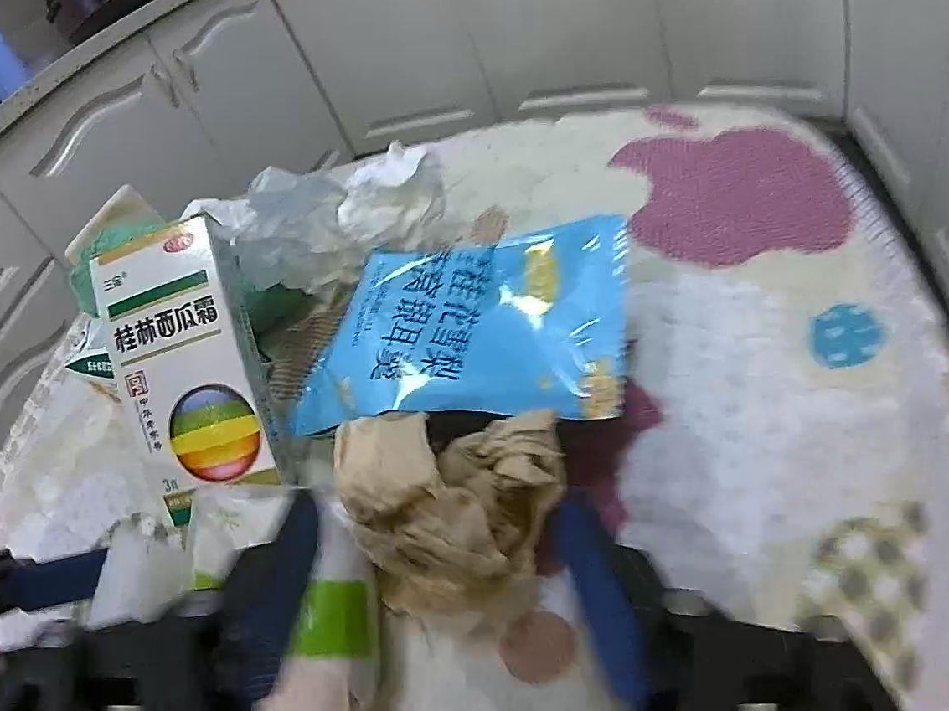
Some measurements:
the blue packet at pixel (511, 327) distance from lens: 15.9 centimetres.
